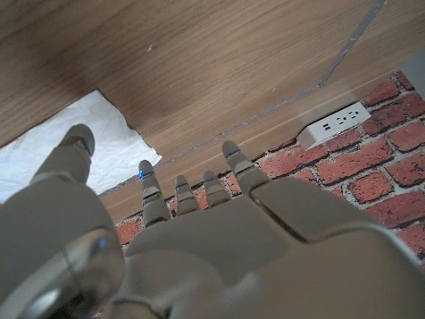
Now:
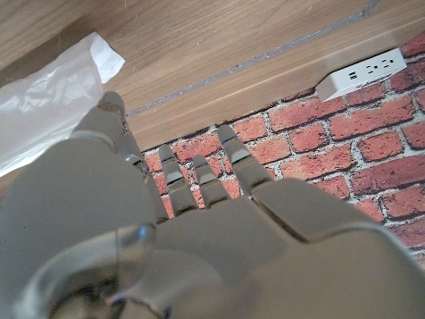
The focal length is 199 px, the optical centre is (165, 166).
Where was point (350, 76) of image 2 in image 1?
[324, 127]
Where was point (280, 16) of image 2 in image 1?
[250, 97]
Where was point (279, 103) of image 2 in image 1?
[267, 153]
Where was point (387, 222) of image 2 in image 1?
hidden
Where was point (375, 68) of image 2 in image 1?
[344, 119]
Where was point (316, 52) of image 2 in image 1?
[289, 114]
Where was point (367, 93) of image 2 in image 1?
[344, 139]
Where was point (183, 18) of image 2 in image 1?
[168, 111]
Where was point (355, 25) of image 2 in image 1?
[316, 93]
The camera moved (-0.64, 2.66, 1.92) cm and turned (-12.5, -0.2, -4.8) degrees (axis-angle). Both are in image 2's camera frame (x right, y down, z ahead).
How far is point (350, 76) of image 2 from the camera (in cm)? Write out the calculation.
Match in image 1: (324, 127)
Lens distortion: small, but non-square pixels can throw off triangulation
Estimated depth ≈ 44.9 cm
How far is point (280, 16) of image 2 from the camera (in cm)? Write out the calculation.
Match in image 1: (250, 97)
Lens distortion: small, but non-square pixels can throw off triangulation
Estimated depth ≈ 23.8 cm
